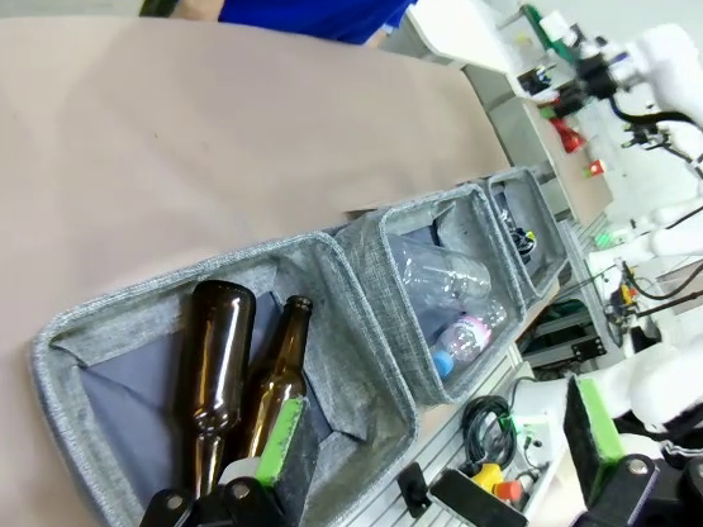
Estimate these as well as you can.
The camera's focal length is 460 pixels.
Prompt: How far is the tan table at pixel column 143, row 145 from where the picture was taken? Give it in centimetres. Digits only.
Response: 40.9

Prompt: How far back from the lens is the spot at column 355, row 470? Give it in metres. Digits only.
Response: 0.407

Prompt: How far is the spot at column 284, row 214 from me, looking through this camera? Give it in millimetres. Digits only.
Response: 510

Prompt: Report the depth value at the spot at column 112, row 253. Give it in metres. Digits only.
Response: 0.356

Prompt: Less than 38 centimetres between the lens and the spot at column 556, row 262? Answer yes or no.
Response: no

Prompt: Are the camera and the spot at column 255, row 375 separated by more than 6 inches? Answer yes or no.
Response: yes

